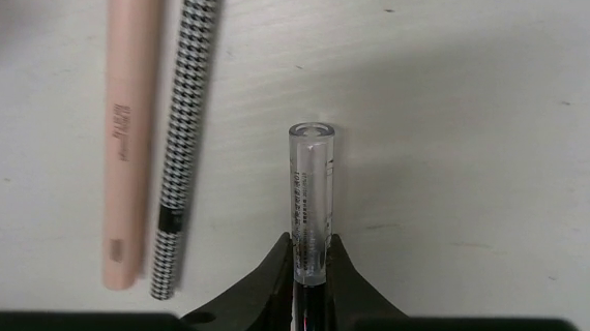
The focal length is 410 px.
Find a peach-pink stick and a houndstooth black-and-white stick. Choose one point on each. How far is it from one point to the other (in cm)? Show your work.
Peach-pink stick: at (130, 111), depth ≈ 13.4 cm
Houndstooth black-and-white stick: at (186, 111), depth ≈ 12.9 cm
Gap across the image ≈ 2.1 cm
Depth gap = 13.4 - 12.9 = 0.5 cm
Straight-line distance = √(gap across the image² + depth gap²) = √(2.1² + 0.5²) = 2.2 cm
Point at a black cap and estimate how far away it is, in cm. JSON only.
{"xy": [311, 320], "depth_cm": 14.6}
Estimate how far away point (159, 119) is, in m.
0.14
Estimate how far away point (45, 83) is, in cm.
13.3
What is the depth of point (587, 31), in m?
0.12
